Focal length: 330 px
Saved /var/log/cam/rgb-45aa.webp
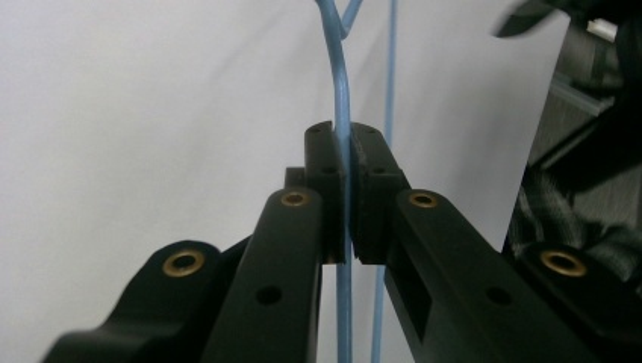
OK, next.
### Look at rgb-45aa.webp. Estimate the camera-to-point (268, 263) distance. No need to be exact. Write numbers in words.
six centimetres

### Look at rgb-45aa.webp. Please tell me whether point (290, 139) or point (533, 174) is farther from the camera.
point (533, 174)

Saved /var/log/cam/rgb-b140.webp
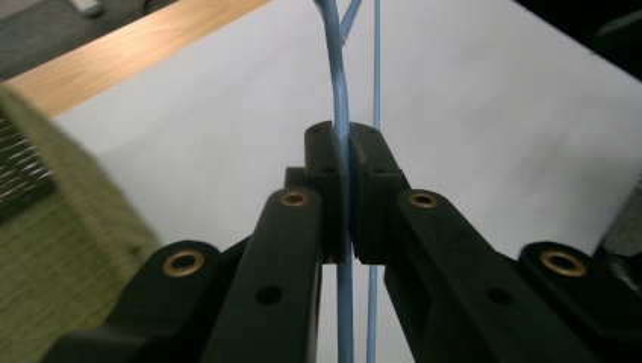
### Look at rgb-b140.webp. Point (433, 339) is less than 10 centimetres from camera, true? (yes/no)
yes

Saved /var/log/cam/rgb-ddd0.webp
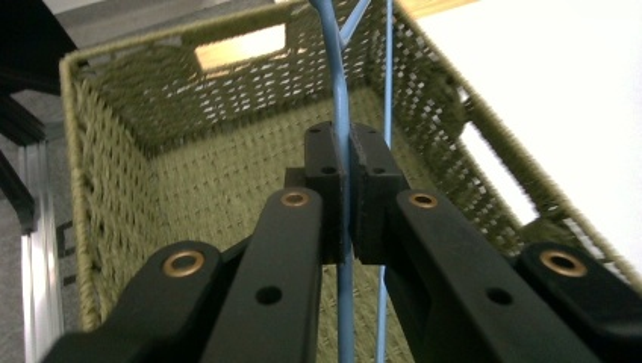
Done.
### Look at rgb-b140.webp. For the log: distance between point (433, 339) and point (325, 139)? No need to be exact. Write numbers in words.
seven centimetres

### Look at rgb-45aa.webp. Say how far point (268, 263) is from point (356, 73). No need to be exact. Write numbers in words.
twenty-six centimetres

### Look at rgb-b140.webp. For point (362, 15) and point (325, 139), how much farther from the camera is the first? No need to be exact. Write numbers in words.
thirty-five centimetres

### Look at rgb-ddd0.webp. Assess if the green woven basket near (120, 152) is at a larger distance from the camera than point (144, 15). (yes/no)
no

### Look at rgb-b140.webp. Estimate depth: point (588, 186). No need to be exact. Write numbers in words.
thirty-eight centimetres

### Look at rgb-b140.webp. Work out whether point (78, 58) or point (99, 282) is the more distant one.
point (78, 58)

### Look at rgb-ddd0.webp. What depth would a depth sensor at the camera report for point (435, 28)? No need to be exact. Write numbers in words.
forty-three centimetres

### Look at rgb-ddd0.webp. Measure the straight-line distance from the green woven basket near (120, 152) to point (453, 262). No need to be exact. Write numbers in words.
twenty-eight centimetres

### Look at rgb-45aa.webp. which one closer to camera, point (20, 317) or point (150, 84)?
point (20, 317)

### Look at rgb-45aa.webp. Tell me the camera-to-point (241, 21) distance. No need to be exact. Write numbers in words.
twenty-nine centimetres

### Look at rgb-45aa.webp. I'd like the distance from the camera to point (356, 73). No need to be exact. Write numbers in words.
twenty-nine centimetres

